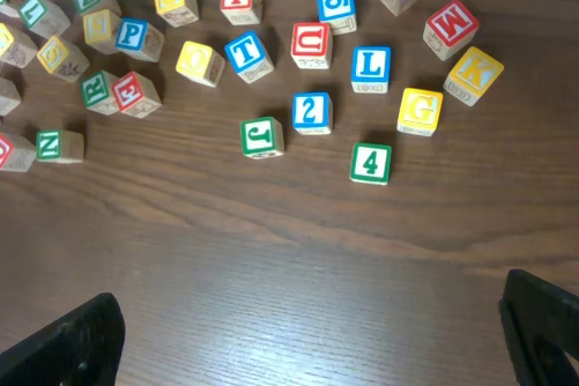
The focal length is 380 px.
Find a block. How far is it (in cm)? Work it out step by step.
Position in the image: (476, 72)
Opposite edges: (456, 64), (488, 88)
Size in pixels = √((488 - 456)² + (88 - 64)²) = 40 px
True size ≈ 3.1 cm
Depth = focal length · true size / size in pixels = 380 · 3.1 / 40 = 29.4 cm
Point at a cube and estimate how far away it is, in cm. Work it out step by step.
Position in the image: (262, 139)
Opposite edges: (242, 140), (282, 135)
Size in pixels = √((282 - 242)² + (140 - 135)²) = 40 px
True size ≈ 3.6 cm
Depth = focal length · true size / size in pixels = 380 · 3.6 / 40 = 34.2 cm
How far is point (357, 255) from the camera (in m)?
0.327
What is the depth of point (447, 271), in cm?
31.1
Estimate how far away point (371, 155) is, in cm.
30.2
